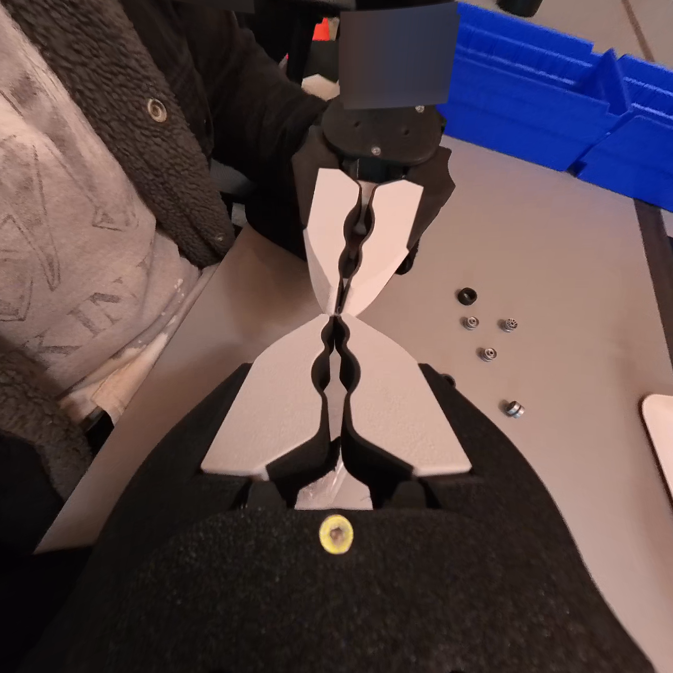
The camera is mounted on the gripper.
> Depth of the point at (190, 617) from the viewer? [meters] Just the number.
0.041
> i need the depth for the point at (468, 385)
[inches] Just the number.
11.9
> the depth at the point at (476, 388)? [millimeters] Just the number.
302
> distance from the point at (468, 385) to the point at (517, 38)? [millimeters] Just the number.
643
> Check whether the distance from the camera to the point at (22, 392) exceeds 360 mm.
no
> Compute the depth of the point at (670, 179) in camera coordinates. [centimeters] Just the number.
44.3
